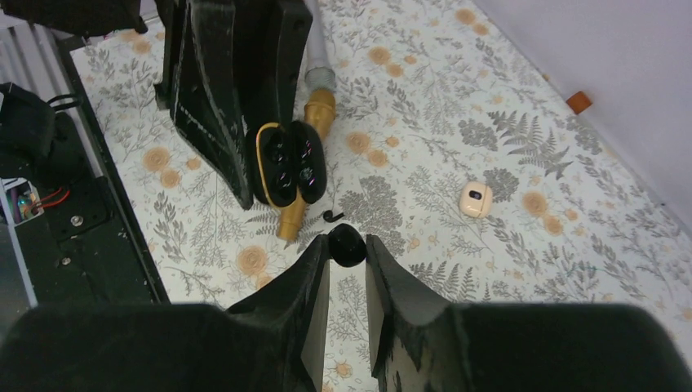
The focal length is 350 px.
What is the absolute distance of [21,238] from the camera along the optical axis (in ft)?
1.519

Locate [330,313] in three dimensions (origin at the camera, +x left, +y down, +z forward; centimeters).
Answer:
(2.4, 14.8, 46.1)

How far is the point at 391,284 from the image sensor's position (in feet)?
0.296

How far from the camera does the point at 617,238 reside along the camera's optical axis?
528mm

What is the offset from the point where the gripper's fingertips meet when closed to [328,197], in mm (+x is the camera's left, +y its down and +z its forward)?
(30, -22, 370)

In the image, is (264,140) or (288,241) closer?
(264,140)

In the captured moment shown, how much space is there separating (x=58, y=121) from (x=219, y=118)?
0.486 metres

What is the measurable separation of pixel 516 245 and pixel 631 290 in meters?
0.173

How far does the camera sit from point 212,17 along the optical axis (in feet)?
0.590

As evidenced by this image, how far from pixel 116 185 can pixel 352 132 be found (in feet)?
1.166

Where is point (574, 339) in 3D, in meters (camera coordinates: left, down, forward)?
(-0.020, 0.013, 0.031)

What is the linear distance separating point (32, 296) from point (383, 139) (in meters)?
0.517

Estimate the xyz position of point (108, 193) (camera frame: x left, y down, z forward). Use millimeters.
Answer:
(342, -10, 496)

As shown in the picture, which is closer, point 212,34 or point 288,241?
point 212,34

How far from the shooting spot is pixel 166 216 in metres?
0.492

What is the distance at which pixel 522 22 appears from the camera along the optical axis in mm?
636

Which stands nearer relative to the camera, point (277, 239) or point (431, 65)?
point (277, 239)

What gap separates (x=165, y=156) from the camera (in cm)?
52.4

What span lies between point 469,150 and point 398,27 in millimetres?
275

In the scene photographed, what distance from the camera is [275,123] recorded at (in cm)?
21.7

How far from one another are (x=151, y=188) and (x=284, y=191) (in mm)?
374

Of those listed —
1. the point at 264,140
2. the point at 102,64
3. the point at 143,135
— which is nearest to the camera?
the point at 264,140

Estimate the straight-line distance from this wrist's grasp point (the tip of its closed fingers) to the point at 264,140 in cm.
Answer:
9.7

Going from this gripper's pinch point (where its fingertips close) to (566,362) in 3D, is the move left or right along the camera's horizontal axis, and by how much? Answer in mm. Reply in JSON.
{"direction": "right", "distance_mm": 20}

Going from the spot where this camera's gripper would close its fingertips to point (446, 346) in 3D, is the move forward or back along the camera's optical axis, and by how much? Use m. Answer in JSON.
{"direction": "back", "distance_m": 0.112}

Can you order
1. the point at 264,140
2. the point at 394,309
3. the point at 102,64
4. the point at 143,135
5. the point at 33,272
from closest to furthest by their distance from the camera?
the point at 394,309, the point at 264,140, the point at 33,272, the point at 143,135, the point at 102,64

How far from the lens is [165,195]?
50.2 cm
